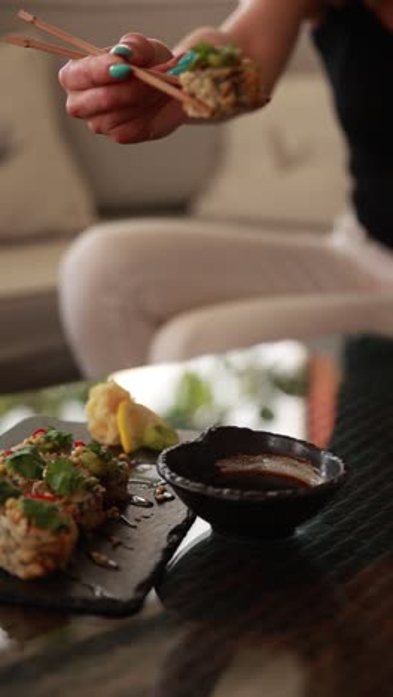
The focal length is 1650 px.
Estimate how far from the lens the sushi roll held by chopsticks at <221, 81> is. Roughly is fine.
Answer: 111 centimeters
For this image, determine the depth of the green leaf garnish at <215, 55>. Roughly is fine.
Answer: 111 centimeters
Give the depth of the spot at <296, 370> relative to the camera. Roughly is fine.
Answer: 157 centimeters
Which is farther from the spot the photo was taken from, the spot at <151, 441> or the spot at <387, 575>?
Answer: The spot at <151, 441>
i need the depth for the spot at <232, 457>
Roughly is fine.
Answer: 119 centimeters
